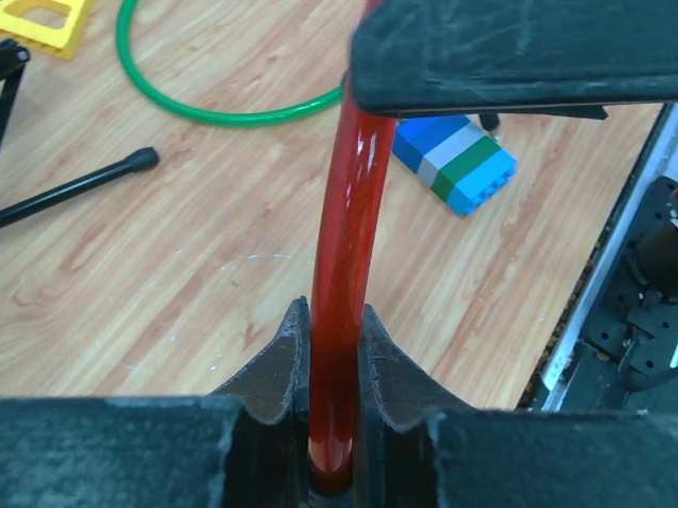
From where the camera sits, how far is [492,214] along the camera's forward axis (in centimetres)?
42.2

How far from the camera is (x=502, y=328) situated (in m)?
0.379

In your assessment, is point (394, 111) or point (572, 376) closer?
point (394, 111)

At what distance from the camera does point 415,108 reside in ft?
0.233

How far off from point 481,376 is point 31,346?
13.81 inches

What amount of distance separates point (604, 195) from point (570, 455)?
478mm

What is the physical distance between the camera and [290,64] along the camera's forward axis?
479 mm

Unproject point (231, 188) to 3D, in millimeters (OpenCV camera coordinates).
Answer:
(-97, -59, 415)

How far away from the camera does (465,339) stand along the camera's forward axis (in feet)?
1.226

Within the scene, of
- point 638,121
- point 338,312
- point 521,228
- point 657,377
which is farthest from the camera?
point 638,121

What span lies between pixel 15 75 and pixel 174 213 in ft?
0.551

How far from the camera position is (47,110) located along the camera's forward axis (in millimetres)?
436

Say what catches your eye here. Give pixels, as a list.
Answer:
- glossy red cable (346, 212)

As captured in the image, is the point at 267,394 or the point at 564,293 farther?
the point at 564,293

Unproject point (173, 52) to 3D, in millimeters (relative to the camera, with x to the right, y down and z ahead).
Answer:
(-172, -209, 475)

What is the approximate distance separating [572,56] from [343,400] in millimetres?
82

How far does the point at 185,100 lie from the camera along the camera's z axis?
45.1 cm

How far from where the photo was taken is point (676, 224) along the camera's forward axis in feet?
1.195
